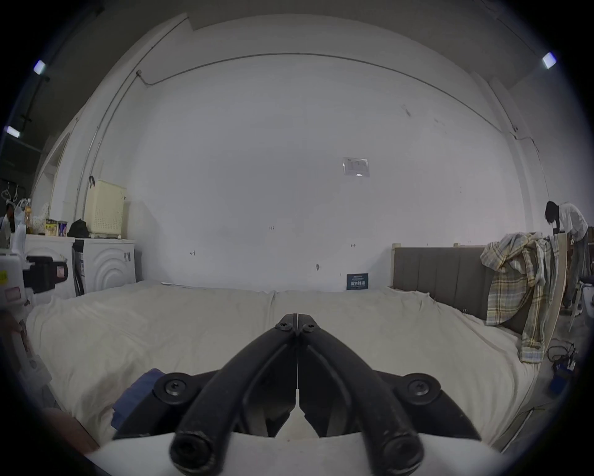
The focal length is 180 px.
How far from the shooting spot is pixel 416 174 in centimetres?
132.3

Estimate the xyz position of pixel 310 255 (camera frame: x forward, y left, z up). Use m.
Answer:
(1.270, -0.098, -0.123)

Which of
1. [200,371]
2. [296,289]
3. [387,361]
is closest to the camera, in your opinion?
[200,371]

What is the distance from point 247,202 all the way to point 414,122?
1.92 meters

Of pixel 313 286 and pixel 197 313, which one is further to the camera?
pixel 313 286

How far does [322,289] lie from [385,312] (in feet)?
1.97

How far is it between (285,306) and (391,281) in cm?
88.7

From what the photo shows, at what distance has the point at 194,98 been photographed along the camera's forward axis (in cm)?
132.7

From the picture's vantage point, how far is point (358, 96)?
1.35 metres

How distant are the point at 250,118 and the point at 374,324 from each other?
1.75 m

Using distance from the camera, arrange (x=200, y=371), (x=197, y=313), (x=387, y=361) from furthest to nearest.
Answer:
1. (x=197, y=313)
2. (x=387, y=361)
3. (x=200, y=371)

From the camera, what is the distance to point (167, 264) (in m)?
1.24

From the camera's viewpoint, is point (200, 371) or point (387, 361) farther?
point (387, 361)

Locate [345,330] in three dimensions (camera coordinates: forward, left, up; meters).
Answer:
(0.582, -0.182, -0.343)

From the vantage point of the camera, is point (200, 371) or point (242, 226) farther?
point (242, 226)

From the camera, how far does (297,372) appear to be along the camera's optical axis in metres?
0.08

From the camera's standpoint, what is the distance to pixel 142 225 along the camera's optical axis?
125.2cm

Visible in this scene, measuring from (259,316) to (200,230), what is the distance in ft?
2.96

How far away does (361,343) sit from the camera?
483 millimetres

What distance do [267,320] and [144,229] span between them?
1489 mm

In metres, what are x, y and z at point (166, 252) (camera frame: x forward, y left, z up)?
(1.247, 1.119, -0.119)

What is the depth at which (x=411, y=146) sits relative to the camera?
133.6 centimetres

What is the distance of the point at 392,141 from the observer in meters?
1.33
